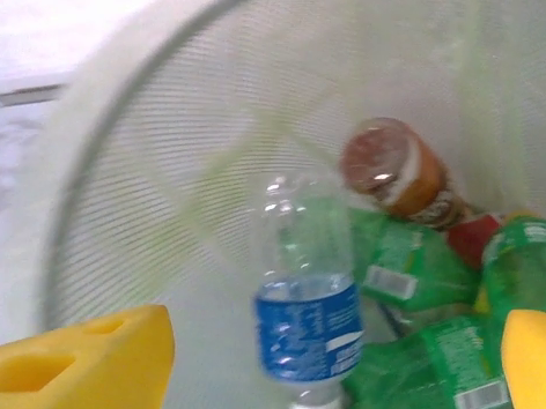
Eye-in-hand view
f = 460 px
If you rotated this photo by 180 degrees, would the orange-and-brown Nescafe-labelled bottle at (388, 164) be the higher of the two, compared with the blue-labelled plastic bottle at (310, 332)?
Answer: no
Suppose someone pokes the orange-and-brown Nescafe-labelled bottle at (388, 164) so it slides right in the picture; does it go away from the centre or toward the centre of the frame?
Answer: away from the centre
